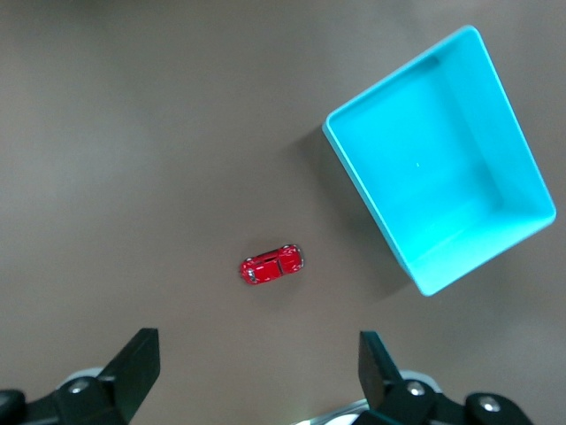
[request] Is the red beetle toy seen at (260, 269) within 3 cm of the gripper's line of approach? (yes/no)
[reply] No.
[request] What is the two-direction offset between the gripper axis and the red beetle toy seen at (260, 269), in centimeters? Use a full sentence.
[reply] In the gripper's own frame, pointing the fingers straight at the red beetle toy seen at (260, 269) calls for a shift of 2.1 cm left and 5.6 cm down.
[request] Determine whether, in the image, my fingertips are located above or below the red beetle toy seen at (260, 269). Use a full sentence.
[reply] In the image, the fingertips are below the red beetle toy seen at (260, 269).
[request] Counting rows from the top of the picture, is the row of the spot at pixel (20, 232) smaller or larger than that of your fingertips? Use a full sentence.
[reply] The row number is smaller for the spot at pixel (20, 232).
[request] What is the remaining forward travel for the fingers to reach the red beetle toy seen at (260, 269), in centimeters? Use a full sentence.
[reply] In the pointing direction, the distance still to close between the jaws and the red beetle toy seen at (260, 269) is 31.6 cm.
